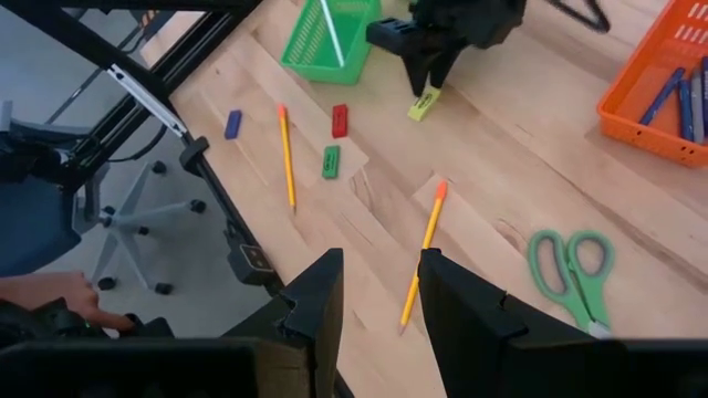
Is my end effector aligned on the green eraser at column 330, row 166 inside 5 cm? no
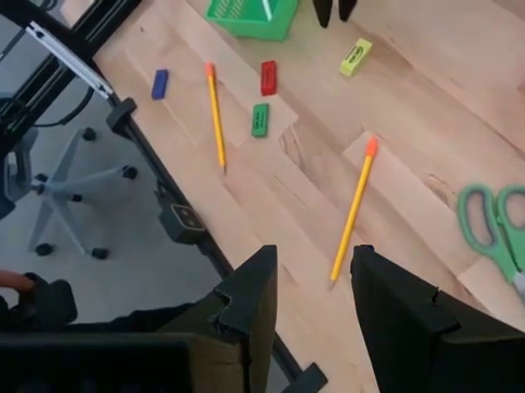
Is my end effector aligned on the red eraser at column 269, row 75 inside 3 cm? no
